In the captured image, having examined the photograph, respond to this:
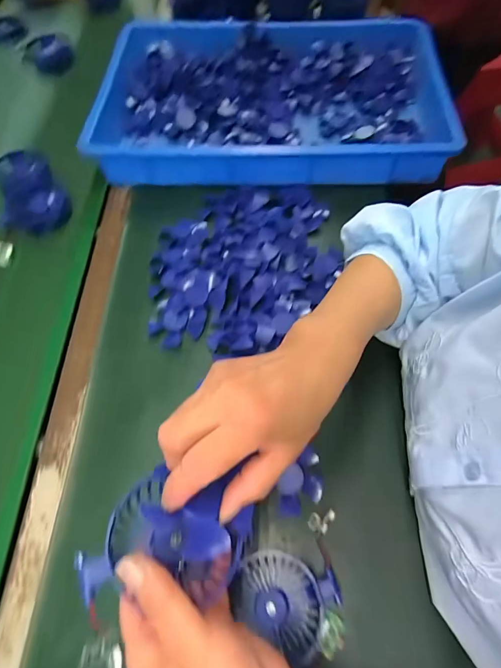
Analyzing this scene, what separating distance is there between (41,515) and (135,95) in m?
0.664

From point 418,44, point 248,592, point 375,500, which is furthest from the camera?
point 418,44

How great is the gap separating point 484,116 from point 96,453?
4.845 ft

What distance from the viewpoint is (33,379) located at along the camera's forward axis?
54.9 centimetres

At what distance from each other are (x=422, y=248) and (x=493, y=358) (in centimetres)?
12.5

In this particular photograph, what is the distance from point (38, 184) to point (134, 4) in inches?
18.78

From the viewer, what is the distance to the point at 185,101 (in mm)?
651

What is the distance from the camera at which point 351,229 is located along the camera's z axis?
0.386 m

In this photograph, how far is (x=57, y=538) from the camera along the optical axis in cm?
38.3

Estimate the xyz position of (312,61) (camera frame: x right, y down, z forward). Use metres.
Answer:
(0.112, -0.487, 0.700)

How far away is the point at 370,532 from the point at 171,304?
366 mm

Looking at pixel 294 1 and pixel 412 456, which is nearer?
pixel 412 456

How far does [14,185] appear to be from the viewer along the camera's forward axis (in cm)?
65.2

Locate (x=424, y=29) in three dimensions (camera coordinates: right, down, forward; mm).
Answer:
(311, -541, 687)

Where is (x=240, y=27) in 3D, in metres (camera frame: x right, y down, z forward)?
(-0.015, -0.541, 0.702)

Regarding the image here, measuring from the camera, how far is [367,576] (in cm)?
38.5

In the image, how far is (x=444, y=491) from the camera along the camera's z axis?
0.892ft

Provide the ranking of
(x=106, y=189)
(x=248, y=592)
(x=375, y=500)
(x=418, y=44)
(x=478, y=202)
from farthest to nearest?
(x=418, y=44)
(x=106, y=189)
(x=375, y=500)
(x=248, y=592)
(x=478, y=202)

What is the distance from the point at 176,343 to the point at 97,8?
890mm

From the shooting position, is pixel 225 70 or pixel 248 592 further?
pixel 225 70

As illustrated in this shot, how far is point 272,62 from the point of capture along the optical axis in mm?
695

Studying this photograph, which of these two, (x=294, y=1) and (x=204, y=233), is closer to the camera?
(x=204, y=233)

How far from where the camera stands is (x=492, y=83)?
43.69 inches
